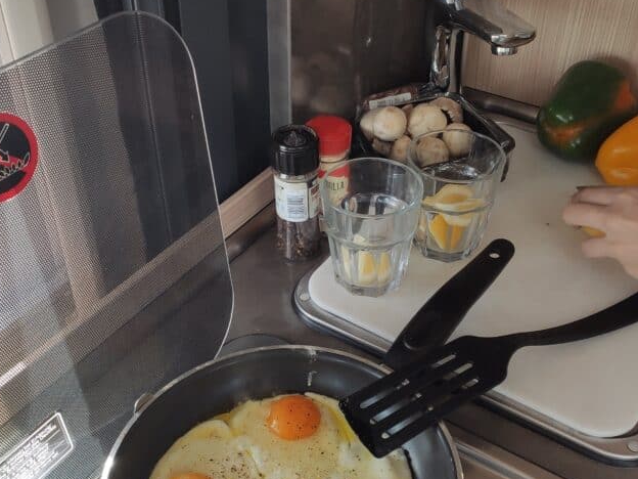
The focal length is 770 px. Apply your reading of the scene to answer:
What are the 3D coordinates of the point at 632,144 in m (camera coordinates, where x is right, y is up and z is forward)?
(0.41, 0.12, 0.99)

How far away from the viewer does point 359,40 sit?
105cm

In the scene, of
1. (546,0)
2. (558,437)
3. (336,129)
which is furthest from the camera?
(546,0)

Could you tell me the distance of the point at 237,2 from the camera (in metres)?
0.85

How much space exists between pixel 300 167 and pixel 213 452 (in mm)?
317

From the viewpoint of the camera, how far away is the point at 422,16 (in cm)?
118

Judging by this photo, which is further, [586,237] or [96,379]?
[586,237]

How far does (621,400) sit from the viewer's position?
75 cm

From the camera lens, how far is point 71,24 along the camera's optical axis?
2.41 ft

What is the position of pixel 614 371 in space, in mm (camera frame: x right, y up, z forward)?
(306, -136, 786)

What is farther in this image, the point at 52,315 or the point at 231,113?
the point at 231,113

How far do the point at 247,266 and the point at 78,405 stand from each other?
0.32m

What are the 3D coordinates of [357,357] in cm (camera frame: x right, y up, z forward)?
(4, -11, 72)

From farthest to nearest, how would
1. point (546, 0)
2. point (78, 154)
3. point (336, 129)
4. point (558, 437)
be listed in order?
point (546, 0) > point (336, 129) > point (558, 437) > point (78, 154)

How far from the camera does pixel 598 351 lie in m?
0.81

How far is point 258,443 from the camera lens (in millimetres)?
702

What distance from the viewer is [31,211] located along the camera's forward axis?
1.87ft

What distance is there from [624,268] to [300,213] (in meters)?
0.38

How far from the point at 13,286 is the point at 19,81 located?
151 mm

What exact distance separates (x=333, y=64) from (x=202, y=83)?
0.23m

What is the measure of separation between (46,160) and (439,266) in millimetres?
501

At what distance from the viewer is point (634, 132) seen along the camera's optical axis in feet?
3.26
